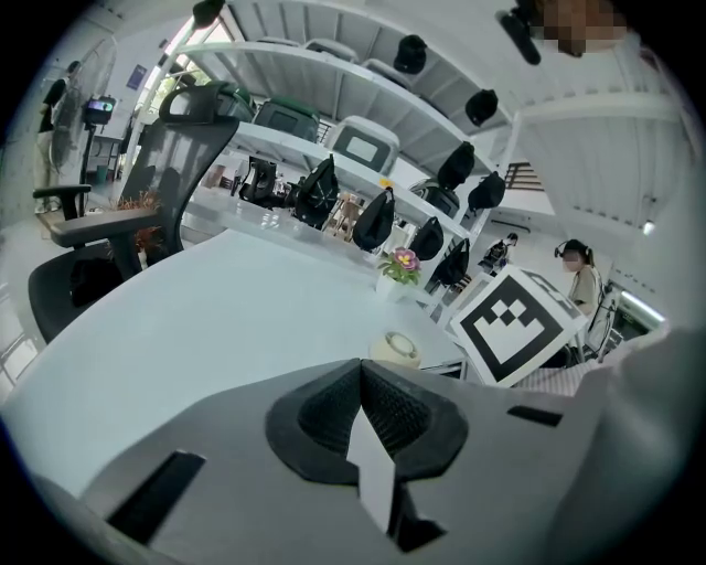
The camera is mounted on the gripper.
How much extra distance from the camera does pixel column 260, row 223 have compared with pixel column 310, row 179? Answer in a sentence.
The distance from the camera to pixel column 260, row 223 exceeds that to pixel column 310, row 179 by 14.9 centimetres.
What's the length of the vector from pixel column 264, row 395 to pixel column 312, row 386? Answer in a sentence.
The 3D distance between pixel column 264, row 395 and pixel column 312, row 386 comes to 2.3 centimetres.
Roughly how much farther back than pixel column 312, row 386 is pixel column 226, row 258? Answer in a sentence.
Along the viewing axis, pixel column 226, row 258 lies beyond pixel column 312, row 386 by 21.8 centimetres.
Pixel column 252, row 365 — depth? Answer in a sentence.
The range from the camera to pixel column 252, row 365 is 14.2 centimetres.
